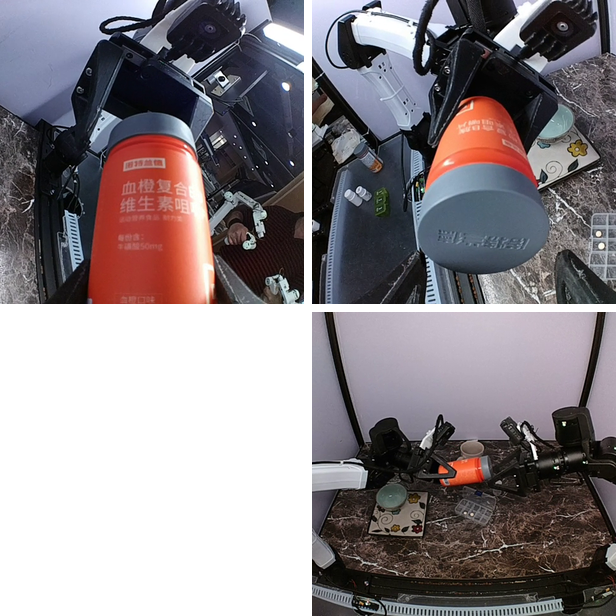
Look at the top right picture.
Prompt: how far in front of the tool tip is the organiser box near (x=607, y=252), along the approach
Response: 15.3 cm

Prompt: The organiser box near (x=607, y=252) on the left side of the tool?
Response: no

Prompt: to reach the grey cap near (x=483, y=218) the gripper should move how much each direction in its frame
Response: left by 0.2 cm / up by 3.8 cm / back by 0.9 cm

Prompt: Work out whether, in its camera frame, the gripper shifts up or down to point straight at the organiser box near (x=607, y=252).
Response: down

